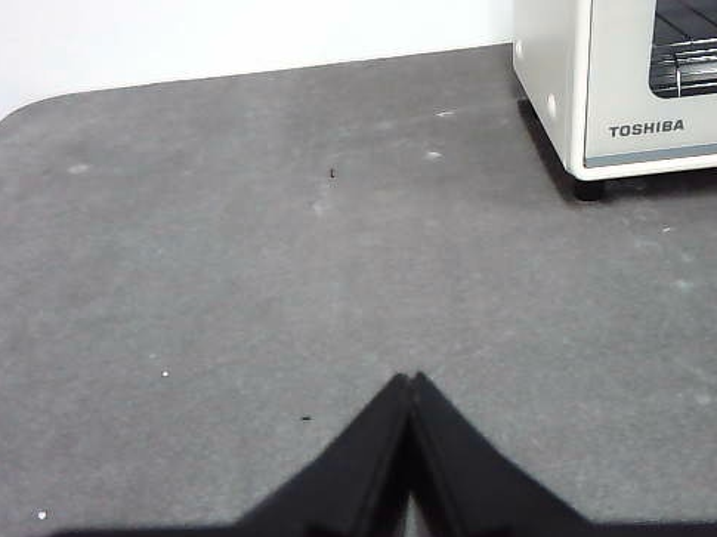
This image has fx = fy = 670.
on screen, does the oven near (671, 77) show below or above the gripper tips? The oven near (671, 77) appears above the gripper tips in the image.
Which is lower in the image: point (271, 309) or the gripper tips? The gripper tips are lower in the image.
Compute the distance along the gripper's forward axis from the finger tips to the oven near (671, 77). Counting only the direction the gripper points, the oven near (671, 77) is ahead of the jaw tips by 26.6 centimetres.
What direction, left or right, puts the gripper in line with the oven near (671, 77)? To center on the oven near (671, 77), the arm must translate right.
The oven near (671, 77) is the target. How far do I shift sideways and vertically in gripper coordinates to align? The alignment correction needed for the oven near (671, 77) in the gripper's own frame is 13.9 centimetres right and 3.6 centimetres up.
